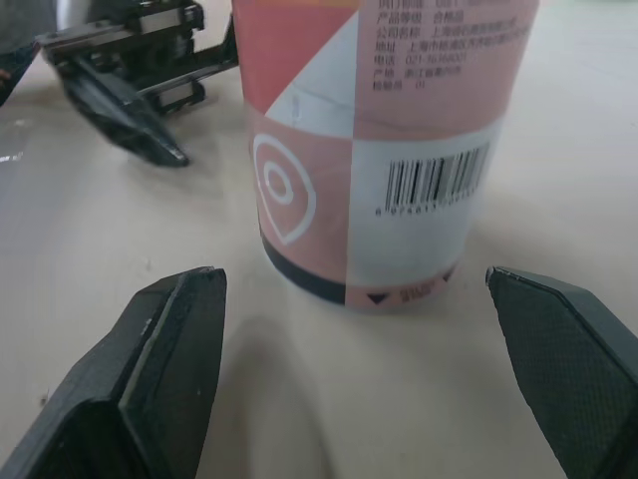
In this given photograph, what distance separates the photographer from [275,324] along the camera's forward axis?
114 mm

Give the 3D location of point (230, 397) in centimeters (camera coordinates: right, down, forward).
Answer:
(-2.2, 3.9, 9.7)

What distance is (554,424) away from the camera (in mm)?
73

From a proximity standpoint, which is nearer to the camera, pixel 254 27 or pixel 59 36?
pixel 254 27

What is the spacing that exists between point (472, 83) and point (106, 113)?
0.140 m

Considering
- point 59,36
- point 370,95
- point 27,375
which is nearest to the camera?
point 370,95

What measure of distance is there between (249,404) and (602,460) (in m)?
0.071

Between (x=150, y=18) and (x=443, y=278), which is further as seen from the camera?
(x=150, y=18)

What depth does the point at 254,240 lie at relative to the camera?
0.141m

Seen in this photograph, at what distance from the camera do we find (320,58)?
0.072 meters

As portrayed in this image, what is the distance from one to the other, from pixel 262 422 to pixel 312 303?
0.123 ft

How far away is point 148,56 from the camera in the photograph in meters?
0.194

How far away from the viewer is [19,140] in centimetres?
20.4

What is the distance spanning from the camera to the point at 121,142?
0.159m

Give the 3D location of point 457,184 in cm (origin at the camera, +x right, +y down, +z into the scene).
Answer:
(3.1, -1.3, 9.0)

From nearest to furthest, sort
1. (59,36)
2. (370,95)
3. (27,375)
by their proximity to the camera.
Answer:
(370,95) < (27,375) < (59,36)

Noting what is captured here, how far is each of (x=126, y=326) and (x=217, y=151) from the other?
5.65 inches

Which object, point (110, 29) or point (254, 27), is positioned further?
point (110, 29)

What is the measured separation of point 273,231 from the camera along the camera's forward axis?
110mm

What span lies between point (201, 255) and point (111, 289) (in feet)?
0.097

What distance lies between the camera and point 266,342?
0.109 m

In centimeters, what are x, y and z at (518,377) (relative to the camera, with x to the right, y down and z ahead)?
(4.3, 3.0, 8.5)

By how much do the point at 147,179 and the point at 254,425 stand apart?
0.126 m
